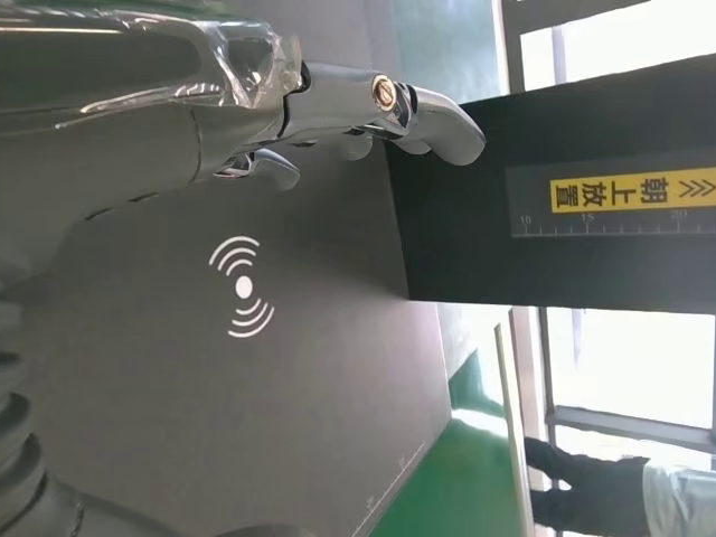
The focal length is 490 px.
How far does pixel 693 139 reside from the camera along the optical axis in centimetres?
25.9

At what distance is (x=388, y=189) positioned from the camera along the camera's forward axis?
14.99 inches

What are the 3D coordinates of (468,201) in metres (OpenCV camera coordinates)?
(0.078, -0.047, 0.344)

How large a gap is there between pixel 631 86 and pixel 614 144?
1.26 inches

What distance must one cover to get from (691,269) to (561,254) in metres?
0.072

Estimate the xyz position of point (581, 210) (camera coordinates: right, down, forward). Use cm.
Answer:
(13.9, -3.6, 30.2)

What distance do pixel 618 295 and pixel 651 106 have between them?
11.3 cm

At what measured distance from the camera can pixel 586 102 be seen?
0.283 metres

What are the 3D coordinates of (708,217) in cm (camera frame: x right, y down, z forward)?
(19.2, -2.8, 26.4)

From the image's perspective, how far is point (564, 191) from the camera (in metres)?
0.304

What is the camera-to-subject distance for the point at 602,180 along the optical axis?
11.41 inches

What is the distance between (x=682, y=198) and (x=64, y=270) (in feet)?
1.002

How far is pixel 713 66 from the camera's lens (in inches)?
9.67

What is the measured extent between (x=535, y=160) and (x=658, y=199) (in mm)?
74

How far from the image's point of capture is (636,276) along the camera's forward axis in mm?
295

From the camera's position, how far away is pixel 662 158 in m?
0.269

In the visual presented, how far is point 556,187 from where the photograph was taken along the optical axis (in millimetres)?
307

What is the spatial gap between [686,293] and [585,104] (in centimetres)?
12.5
